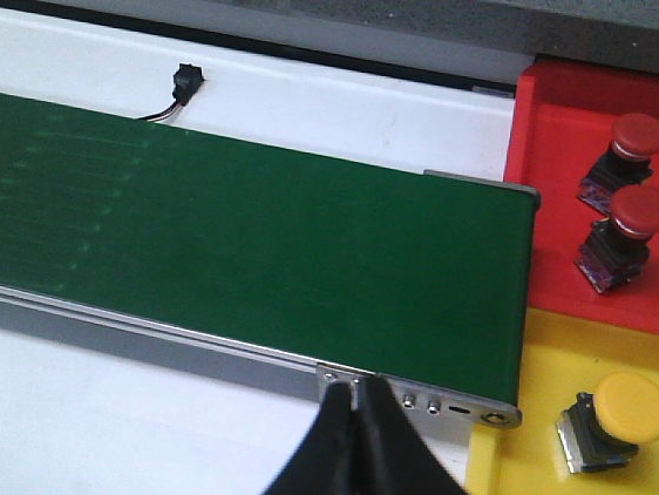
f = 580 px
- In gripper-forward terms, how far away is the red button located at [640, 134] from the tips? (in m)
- To be level with the red button located at [640, 134], the gripper must still advance 0.310 m.
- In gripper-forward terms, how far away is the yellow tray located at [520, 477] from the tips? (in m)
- To be level with the yellow tray located at [520, 477], the gripper must still advance 0.186 m.
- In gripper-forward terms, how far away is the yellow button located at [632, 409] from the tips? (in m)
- To be level with the yellow button located at [632, 409], the gripper must still advance 0.154 m.
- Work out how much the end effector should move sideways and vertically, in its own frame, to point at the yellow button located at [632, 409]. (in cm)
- The sideways and vertical offset from the gripper's axis to the yellow button located at [632, 409] is 13.7 cm right and 10.0 cm down.
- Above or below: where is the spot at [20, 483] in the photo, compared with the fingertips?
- In the photo, the spot at [20, 483] is below the fingertips.
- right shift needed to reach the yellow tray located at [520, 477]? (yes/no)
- Yes.
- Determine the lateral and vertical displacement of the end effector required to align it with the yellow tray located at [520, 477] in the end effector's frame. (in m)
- The in-plane displacement from the gripper axis to the yellow tray located at [520, 477] amounts to 0.096 m right and 0.170 m down.
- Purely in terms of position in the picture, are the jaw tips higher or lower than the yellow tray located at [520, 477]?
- In the picture, the jaw tips appear higher than the yellow tray located at [520, 477].
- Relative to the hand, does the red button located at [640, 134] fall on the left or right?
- Horizontally, the red button located at [640, 134] is offset from the gripper to the right.
